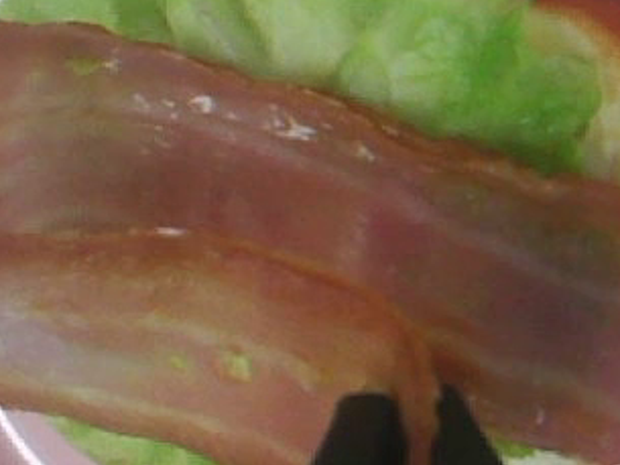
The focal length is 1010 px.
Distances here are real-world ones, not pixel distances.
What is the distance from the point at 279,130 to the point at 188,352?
3.2 cm

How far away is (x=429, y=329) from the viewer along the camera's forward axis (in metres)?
0.139

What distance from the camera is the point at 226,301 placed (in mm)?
131

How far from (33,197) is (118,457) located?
0.056 m

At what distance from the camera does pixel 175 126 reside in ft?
0.462

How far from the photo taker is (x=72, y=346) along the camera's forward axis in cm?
13.6

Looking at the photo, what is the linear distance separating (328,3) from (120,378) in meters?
0.058

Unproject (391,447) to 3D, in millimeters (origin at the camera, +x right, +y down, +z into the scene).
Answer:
(8, 22, 103)

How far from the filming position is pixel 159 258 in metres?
0.133

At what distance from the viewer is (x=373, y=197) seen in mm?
137

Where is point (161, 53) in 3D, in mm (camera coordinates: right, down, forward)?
(-20, -25, 142)

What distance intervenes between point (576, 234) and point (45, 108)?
7.5cm

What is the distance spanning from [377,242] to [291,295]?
15 millimetres

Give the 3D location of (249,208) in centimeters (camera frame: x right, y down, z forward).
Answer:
(-0.8, -0.3, 13.9)

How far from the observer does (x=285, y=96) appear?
140 mm

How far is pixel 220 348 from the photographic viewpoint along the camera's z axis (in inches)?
5.15

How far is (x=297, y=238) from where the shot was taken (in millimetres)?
138

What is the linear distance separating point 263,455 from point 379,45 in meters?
0.057
